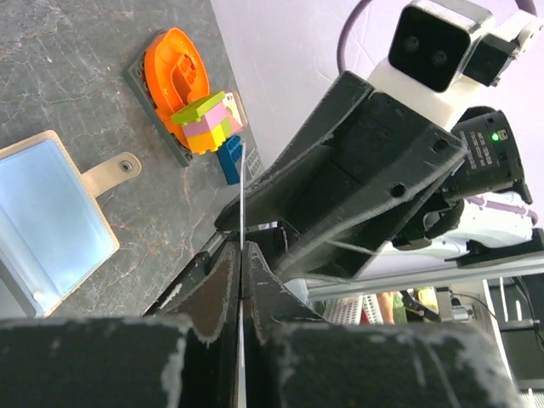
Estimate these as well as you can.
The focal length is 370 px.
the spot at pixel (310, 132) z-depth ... 21.3 centimeters
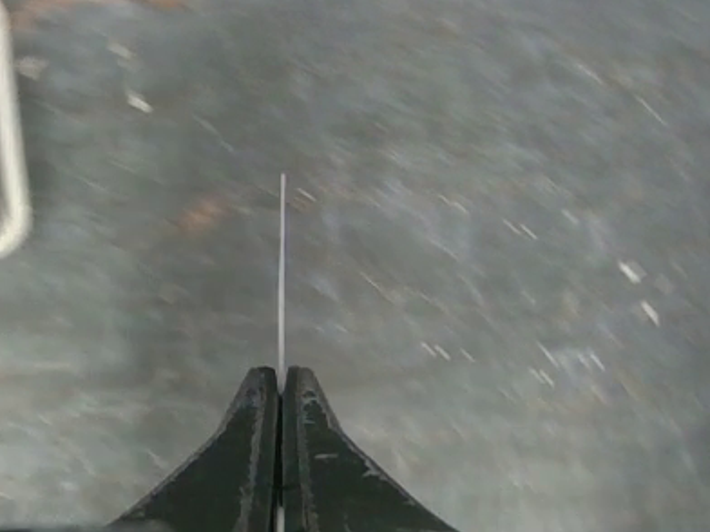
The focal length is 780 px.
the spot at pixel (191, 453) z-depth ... 34.3 centimeters
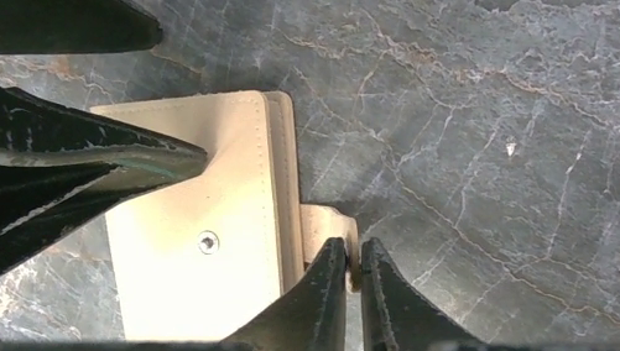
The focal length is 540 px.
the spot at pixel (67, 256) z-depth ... 24.5 centimeters
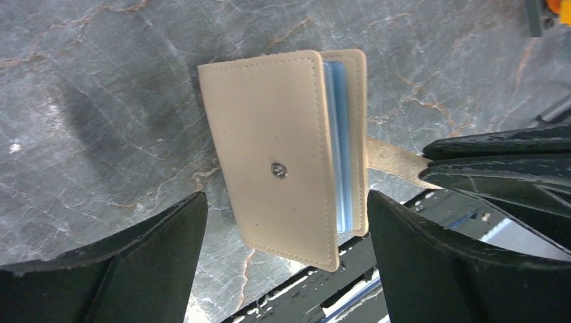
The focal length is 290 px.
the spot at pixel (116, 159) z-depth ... 14.6 centimeters
